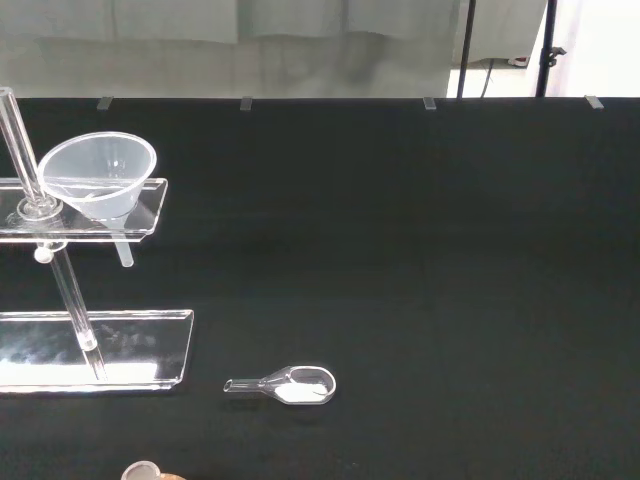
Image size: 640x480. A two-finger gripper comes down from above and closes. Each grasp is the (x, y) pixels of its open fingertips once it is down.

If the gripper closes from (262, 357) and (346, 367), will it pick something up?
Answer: No

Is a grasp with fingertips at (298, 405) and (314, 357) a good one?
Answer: Yes

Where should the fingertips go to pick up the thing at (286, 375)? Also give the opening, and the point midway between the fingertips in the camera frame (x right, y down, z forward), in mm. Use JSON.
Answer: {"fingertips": [[299, 402], [312, 361]], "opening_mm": 50, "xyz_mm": [-16, 137, 595]}

